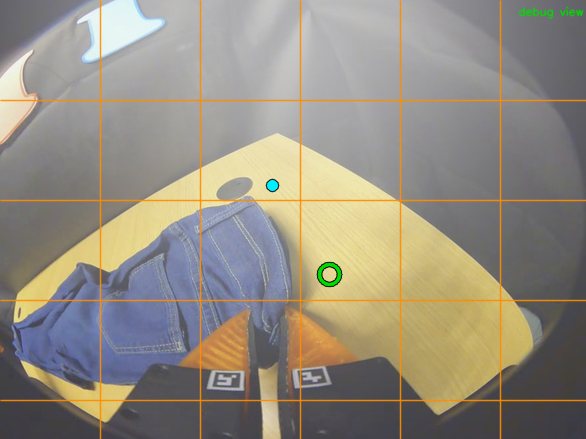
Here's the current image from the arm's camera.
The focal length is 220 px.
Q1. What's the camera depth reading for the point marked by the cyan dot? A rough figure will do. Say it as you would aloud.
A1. twelve inches

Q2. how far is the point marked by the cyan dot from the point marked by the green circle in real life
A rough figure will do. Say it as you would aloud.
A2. seven inches

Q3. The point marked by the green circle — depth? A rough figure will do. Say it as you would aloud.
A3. seven inches

